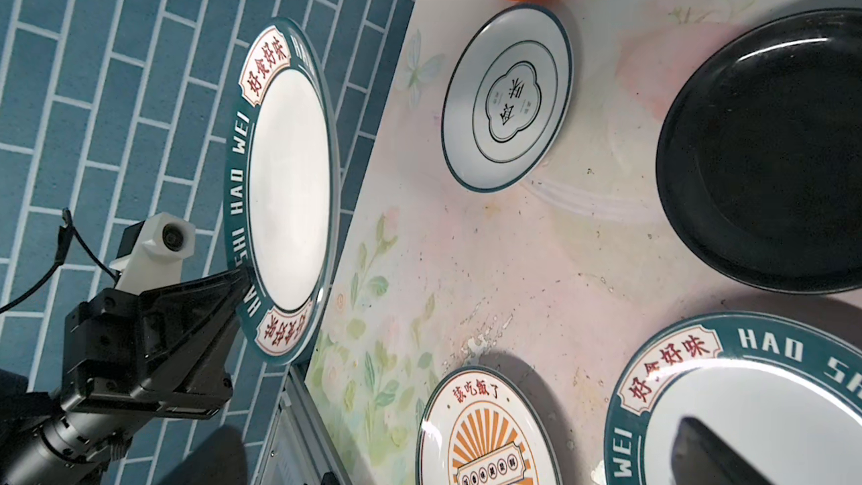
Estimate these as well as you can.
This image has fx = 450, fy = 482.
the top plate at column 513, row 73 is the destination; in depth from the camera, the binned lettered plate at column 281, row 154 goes farther
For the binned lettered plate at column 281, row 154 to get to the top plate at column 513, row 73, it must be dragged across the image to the right.
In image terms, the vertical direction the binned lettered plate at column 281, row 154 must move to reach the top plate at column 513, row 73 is up.
